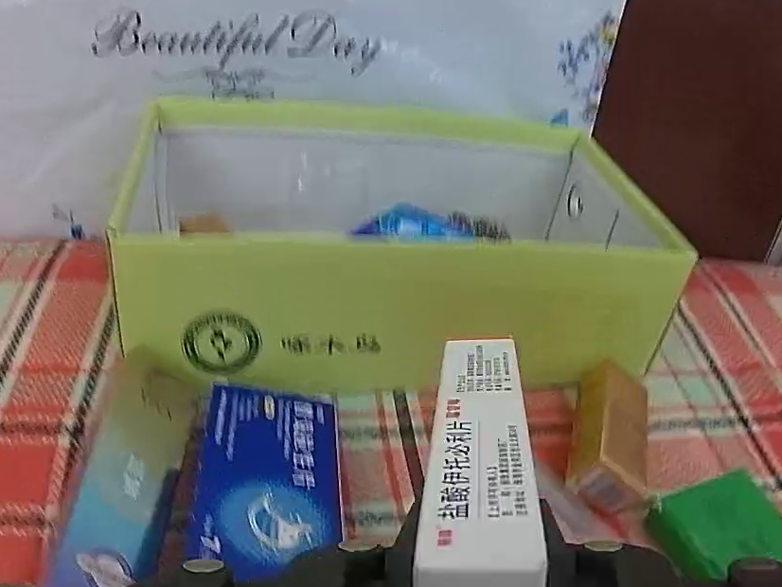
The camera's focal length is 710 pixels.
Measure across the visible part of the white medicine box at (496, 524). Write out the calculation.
Actual size ≈ 1.8 cm
Edge pixels: (417, 524), (542, 524)
Size in pixels = 542 − 417 = 125 px
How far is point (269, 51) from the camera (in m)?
0.379
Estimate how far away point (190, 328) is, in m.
0.290
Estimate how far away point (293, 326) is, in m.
0.306
